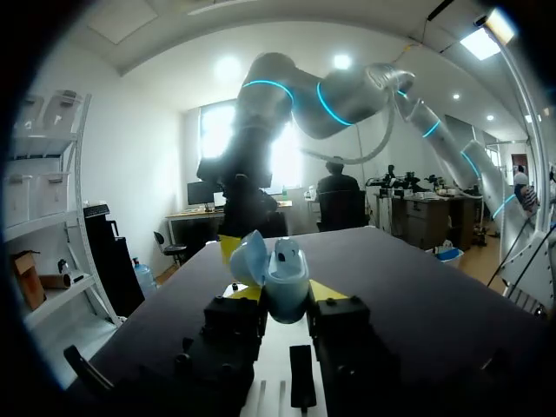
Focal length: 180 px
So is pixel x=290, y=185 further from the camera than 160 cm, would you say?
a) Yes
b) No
a

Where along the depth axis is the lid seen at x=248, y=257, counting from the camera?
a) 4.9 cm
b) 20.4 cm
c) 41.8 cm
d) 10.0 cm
d

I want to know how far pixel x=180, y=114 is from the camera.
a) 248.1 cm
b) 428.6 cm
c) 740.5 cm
a

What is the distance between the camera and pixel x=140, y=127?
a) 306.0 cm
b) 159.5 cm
b

